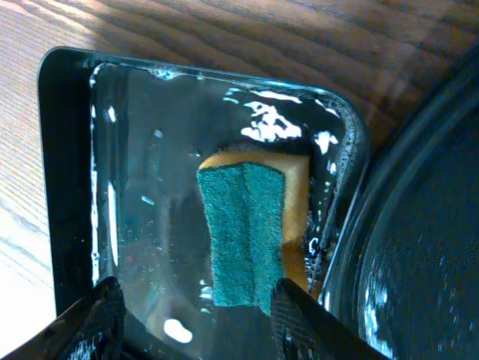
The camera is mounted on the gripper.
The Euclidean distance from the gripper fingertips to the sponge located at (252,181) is 7.8 centimetres.
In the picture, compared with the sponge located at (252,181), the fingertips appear lower.
